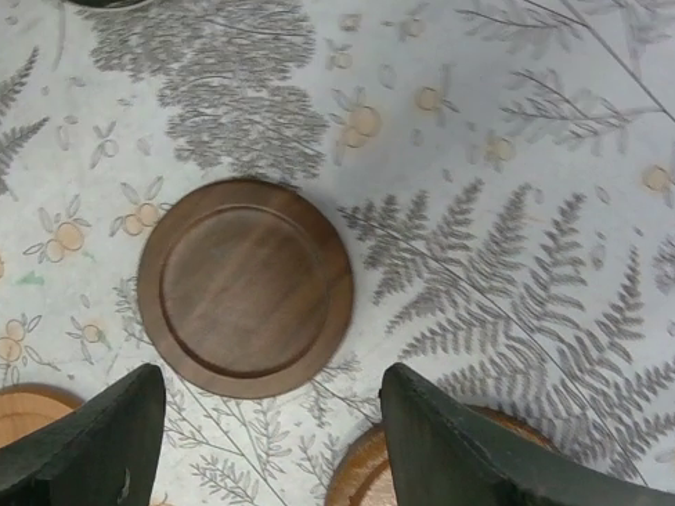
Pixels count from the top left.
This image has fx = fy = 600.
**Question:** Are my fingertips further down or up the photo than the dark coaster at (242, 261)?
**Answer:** In the photo, the fingertips appear further down.

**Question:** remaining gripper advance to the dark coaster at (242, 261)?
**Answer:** Estimated 8.6 cm.

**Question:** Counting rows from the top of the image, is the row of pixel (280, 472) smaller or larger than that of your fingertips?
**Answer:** The row number is larger for pixel (280, 472).

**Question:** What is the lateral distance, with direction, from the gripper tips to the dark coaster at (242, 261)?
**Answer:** Just about 1.2 cm to the left.

